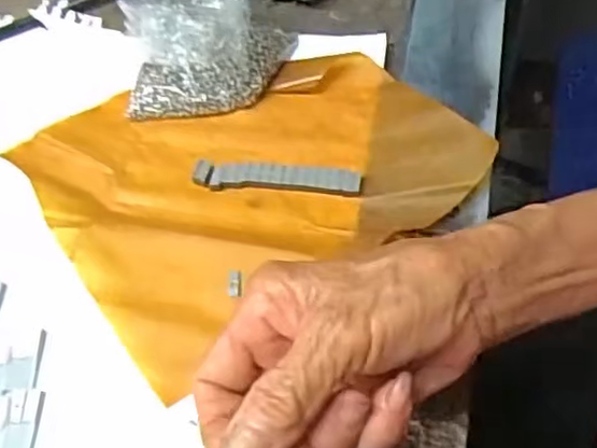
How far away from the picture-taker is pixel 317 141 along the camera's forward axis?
0.374 meters

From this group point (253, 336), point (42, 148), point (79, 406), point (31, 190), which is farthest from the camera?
point (42, 148)

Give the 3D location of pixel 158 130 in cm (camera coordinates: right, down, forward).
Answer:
(-7.6, -5.1, 39.0)

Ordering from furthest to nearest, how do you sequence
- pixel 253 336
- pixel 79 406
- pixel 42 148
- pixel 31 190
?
pixel 42 148
pixel 31 190
pixel 79 406
pixel 253 336

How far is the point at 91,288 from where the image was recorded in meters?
0.322

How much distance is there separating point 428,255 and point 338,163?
0.435 ft

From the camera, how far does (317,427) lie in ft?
0.792

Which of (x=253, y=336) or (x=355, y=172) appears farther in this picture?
(x=355, y=172)

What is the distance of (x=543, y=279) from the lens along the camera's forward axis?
0.264m

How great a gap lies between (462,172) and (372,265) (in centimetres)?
11.3

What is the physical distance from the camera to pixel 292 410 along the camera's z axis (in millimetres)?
230

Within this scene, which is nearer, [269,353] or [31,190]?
[269,353]

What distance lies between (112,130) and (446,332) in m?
0.233

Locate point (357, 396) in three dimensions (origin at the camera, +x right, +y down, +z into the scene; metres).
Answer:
(0.020, 0.058, 0.240)

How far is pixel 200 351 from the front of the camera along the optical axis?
0.305m

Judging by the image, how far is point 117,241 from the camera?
335 mm

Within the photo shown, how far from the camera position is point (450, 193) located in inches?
13.18

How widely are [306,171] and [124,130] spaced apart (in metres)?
0.110

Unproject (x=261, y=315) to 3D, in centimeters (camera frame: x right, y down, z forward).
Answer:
(-1.3, 3.2, 25.2)

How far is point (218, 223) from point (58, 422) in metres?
0.112

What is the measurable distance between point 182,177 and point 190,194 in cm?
1.3

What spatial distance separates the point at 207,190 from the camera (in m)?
0.362

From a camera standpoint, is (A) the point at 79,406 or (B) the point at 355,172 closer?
(A) the point at 79,406
